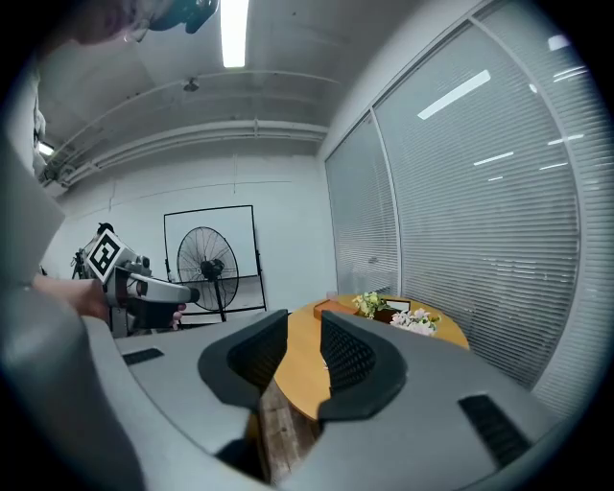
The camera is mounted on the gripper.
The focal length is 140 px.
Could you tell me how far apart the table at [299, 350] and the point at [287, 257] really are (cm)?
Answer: 163.4
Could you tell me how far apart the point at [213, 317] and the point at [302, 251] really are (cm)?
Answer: 174.7
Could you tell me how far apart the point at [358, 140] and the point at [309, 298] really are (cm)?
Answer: 226.3
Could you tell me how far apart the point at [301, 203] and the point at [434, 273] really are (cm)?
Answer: 193.5
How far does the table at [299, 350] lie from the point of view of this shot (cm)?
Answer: 59.3
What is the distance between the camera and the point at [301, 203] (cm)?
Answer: 225.7
